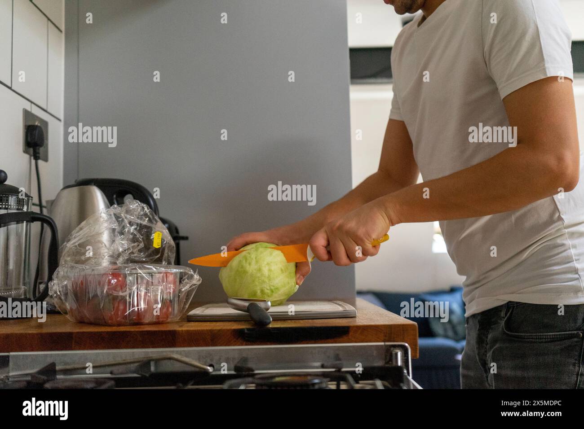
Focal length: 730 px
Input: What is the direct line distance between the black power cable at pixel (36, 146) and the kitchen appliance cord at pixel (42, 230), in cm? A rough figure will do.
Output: They're about 21 centimeters apart.
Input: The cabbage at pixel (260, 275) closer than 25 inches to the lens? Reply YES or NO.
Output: NO
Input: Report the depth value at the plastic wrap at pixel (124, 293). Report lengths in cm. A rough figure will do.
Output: That's 103 centimeters.
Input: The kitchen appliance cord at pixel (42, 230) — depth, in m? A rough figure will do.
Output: The camera is 1.22 meters from the kitchen appliance cord at pixel (42, 230).
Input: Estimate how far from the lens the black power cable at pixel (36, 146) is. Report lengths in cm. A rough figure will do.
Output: I'd say 135 centimeters.
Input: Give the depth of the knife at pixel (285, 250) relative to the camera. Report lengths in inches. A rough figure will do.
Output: The depth is 48 inches.
